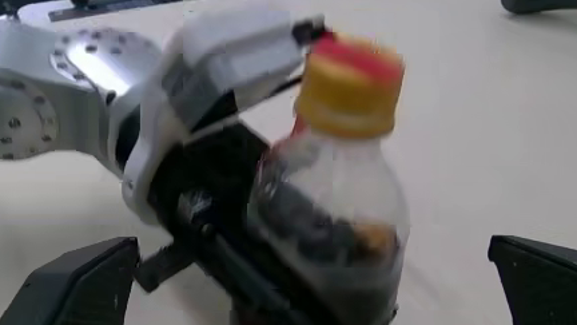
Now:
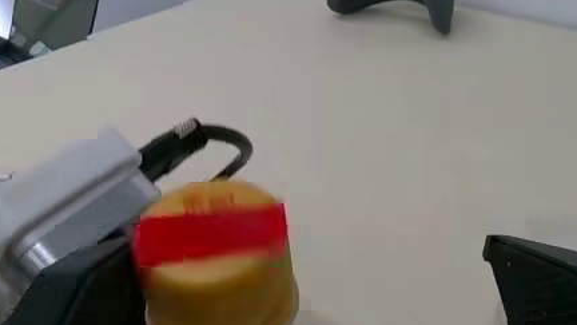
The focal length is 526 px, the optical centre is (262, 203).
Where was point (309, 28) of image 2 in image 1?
[474, 21]
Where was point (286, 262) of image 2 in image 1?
moved
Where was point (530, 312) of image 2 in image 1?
on the gripper
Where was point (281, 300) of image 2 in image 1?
moved
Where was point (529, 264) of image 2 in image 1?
on the gripper
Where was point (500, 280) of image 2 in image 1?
on the gripper
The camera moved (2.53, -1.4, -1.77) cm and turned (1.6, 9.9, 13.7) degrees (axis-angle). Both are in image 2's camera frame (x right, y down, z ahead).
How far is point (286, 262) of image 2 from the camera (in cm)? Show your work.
Match in image 1: it moved, so can't triangulate
Depth ≈ 9.7 cm
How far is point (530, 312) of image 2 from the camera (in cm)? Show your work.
Match in image 1: it moves with the camera, so can't triangulate
Depth ≈ 8.8 cm
